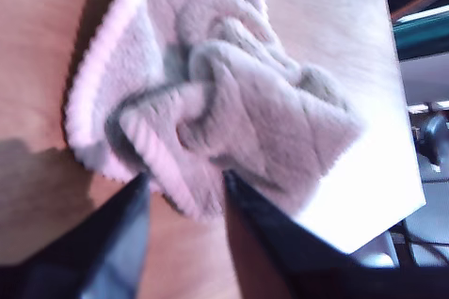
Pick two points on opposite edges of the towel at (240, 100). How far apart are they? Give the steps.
True size ≈ 12.1 cm
Opposite edges: (99, 27), (341, 152)
Size in pixels = √((341 − 99)² + (152 − 27)²) = 272 px
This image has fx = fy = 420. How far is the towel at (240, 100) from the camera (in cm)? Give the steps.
Distance from the camera = focal length × true size ÷ size in pixels = 420 × 12.1 ÷ 272 = 18.7 cm
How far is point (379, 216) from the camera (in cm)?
49.5
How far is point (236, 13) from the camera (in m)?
0.24
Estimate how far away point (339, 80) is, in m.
0.47
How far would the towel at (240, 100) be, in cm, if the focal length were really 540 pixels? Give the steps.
Distance from the camera = focal length × true size ÷ size in pixels = 540 × 12.1 ÷ 272 = 24.0 cm
